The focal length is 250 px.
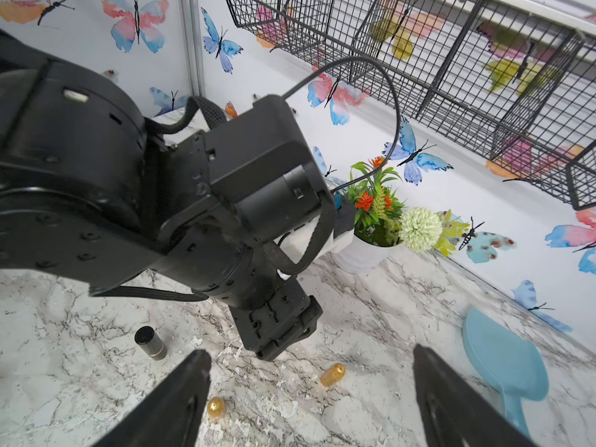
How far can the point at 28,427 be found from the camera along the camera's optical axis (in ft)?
0.939

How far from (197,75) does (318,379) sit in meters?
0.776

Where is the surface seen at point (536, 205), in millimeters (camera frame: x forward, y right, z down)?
(437, 430, -30)

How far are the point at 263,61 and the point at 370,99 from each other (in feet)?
0.919

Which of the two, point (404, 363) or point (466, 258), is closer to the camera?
point (404, 363)

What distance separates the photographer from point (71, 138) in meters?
0.089

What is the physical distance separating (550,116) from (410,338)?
15.00 inches

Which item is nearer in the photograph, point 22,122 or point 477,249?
point 22,122

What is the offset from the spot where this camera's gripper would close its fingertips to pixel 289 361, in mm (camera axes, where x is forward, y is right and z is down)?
(279, -15, 142)

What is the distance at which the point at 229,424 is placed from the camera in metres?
0.319

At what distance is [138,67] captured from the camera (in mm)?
617

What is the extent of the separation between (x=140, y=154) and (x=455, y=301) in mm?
572

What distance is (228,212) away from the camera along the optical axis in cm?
13.0

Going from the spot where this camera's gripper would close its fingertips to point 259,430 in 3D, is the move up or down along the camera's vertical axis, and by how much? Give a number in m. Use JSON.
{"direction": "down", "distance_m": 0.195}

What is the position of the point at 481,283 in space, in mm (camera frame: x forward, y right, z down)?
(538, 402, 123)

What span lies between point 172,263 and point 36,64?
0.297ft

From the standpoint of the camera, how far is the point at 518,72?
1.173 feet

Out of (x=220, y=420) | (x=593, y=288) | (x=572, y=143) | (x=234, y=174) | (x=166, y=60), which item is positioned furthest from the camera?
(x=166, y=60)

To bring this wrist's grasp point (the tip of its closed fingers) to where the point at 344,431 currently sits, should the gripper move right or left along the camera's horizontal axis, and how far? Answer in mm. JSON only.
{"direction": "right", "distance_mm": 60}

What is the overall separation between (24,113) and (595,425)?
75.1 centimetres

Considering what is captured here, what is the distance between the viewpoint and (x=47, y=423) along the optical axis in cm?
29.1

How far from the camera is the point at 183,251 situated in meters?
0.132

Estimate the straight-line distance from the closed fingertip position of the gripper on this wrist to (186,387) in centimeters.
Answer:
4.2

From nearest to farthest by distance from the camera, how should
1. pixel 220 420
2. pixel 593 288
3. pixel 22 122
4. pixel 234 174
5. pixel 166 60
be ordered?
pixel 22 122, pixel 234 174, pixel 220 420, pixel 593 288, pixel 166 60

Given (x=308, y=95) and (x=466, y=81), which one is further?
(x=308, y=95)

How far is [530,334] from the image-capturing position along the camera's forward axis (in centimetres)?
48.4

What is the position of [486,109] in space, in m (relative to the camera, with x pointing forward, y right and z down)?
(0.401, 0.309, -0.174)
